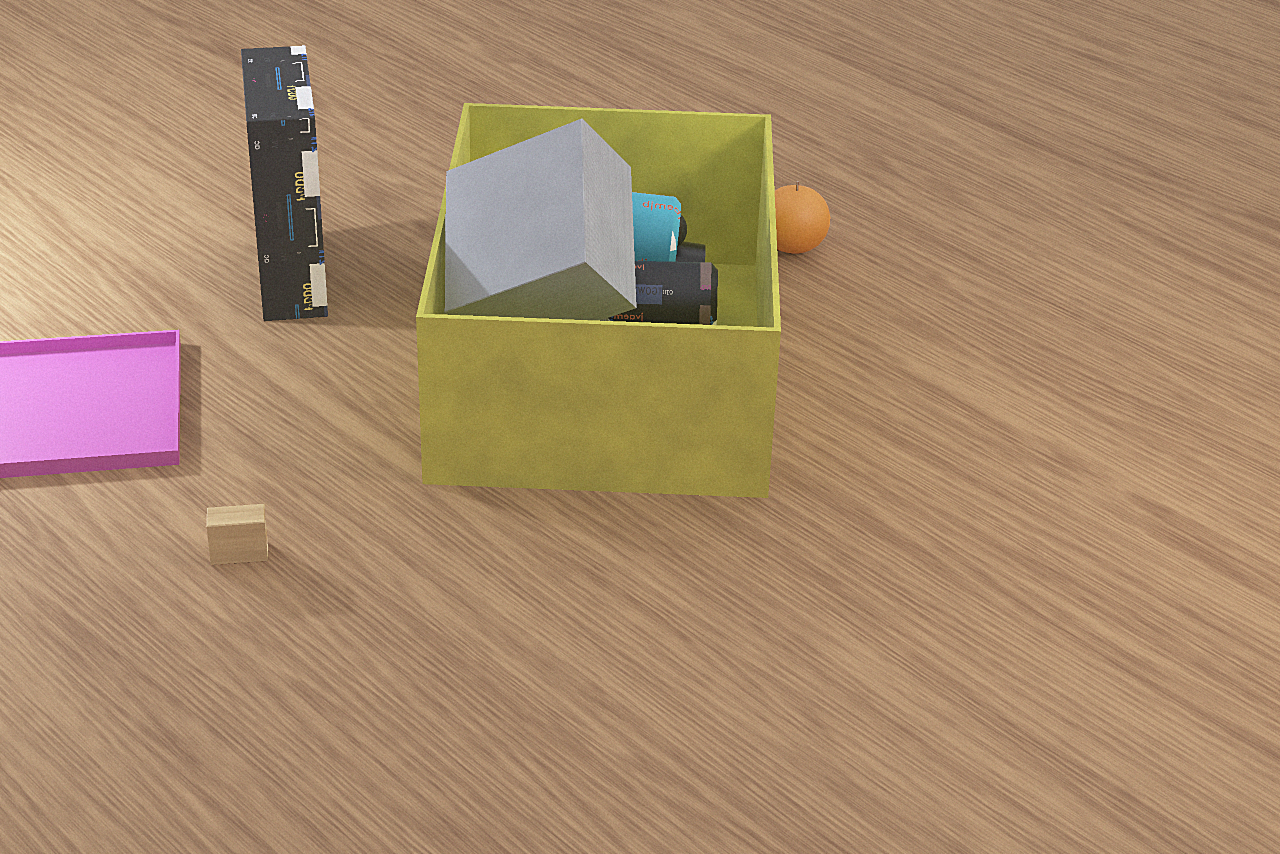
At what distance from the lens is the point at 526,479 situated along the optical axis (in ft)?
6.01

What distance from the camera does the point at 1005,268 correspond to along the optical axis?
2.17 meters

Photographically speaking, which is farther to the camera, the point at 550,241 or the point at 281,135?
the point at 281,135

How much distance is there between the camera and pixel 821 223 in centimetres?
215.5

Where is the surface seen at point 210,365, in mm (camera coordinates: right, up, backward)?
(-402, 58, -1985)

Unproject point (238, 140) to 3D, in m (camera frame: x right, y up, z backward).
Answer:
(-0.447, 0.319, -2.363)

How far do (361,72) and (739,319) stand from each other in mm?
692

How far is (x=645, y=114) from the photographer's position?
6.785 ft

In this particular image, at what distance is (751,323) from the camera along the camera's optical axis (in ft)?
6.78

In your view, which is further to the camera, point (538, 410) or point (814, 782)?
point (538, 410)

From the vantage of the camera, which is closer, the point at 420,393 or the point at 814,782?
the point at 814,782

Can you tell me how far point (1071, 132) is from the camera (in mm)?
2437

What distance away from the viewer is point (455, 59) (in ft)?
8.38

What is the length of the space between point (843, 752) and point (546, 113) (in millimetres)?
777

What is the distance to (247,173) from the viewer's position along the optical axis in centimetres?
230.0

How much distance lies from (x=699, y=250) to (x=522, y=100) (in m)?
0.51

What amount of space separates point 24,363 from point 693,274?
0.63 meters

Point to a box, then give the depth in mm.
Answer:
[285,182], 1972 mm
